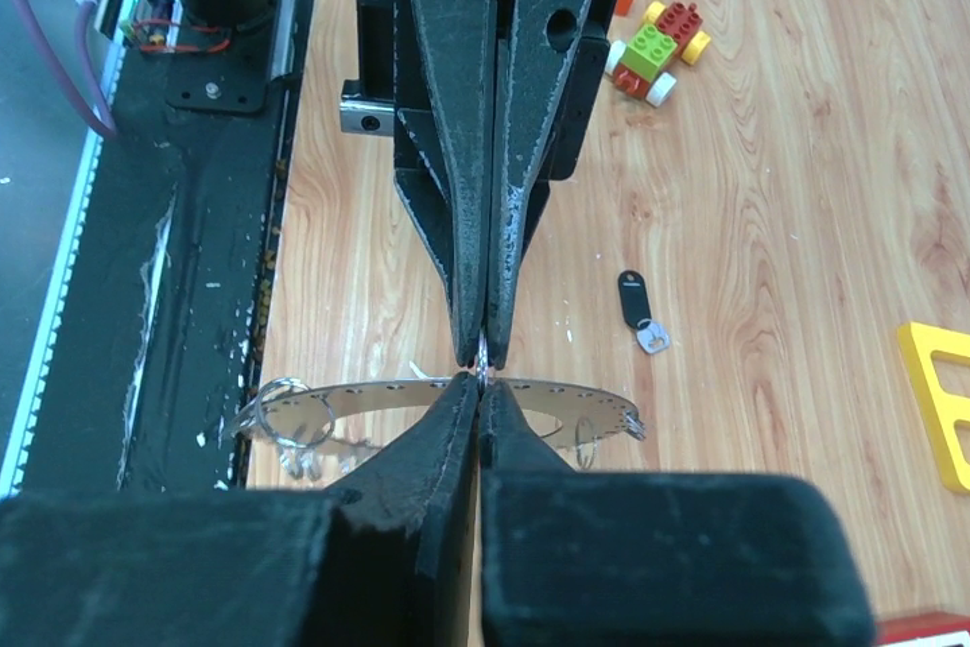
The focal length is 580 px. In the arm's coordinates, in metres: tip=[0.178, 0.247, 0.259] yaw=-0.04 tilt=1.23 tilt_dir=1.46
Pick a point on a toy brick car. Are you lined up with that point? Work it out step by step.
Toy brick car: pixel (671, 39)
Where the gripper would land, going straight down: (426, 475)
Gap right in the image ≈ 0.178 m
Gap up in the image ≈ 0.338 m
Image right, in the arm's axes = (cos(yaw), sin(yaw)) = (cos(-0.04), sin(-0.04)) = (0.999, -0.040)
Image up, in the arm's axes = (-sin(yaw), cos(yaw)) = (0.040, 0.999)
Move = gap right * image right + gap up * image up = 0.178 * (0.999, -0.040) + 0.338 * (0.040, 0.999) = (0.191, 0.331) m
Target = tip + move = (0.178, 0.247) + (0.191, 0.331) = (0.369, 0.578) m
Distance to move = sqrt(0.191^2 + 0.331^2) = 0.382 m
Lined up (within 0.02 m)? 0.382 >= 0.02, so no
